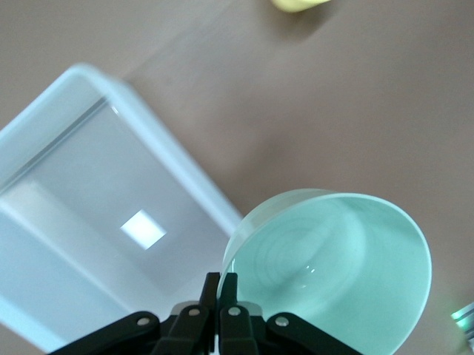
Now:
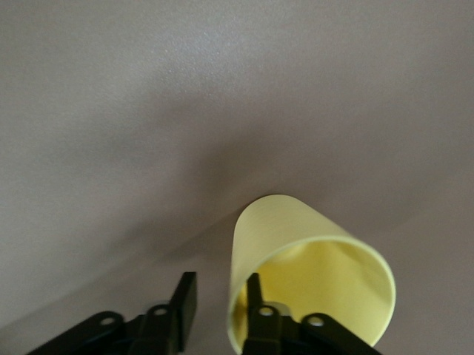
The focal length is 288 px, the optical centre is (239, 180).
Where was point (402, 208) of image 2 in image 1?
out of view
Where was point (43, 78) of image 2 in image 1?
out of view
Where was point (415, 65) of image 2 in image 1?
out of view
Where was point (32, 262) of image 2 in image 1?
[137, 16]
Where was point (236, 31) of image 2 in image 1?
out of view
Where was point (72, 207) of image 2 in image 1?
out of view
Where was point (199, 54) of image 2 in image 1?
out of view
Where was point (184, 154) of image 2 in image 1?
out of view
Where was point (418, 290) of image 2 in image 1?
[410, 25]
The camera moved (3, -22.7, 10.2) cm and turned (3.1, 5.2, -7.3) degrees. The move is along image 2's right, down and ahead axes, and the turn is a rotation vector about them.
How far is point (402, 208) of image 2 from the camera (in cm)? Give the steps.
Same point in image 1: out of view, so can't triangulate
Depth by eye ≈ 21.6 cm
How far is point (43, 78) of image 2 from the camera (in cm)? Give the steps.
Same point in image 1: out of view, so can't triangulate
Depth by eye ≈ 16.2 cm
